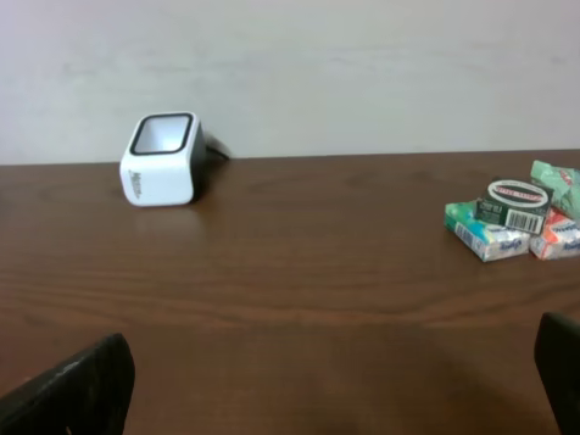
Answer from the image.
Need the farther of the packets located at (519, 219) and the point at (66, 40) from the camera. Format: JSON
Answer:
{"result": "point at (66, 40)"}
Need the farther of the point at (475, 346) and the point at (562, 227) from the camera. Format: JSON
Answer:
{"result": "point at (562, 227)"}
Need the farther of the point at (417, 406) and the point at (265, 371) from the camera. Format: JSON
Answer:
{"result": "point at (265, 371)"}
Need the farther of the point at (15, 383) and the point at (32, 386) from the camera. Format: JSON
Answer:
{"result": "point at (15, 383)"}
